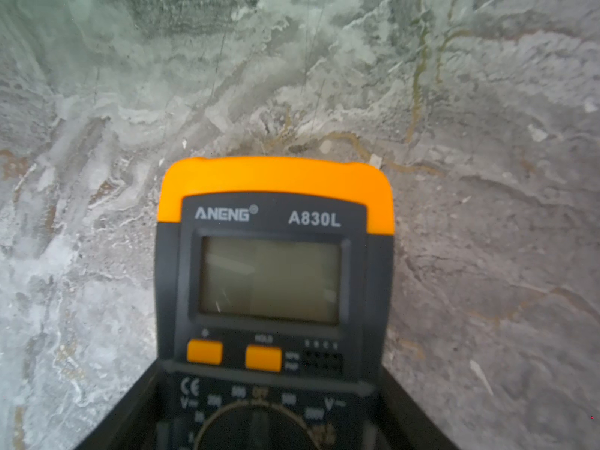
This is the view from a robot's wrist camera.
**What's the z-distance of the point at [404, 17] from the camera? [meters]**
Close to 0.11 m.

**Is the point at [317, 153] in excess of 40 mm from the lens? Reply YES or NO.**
YES.

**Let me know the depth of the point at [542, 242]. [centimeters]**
It's roughly 11 cm from the lens.

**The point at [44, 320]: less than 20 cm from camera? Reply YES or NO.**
YES.

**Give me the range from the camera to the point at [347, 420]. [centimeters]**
7 cm from the camera.

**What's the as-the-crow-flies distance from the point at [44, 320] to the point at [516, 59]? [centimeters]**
About 22 cm apart.

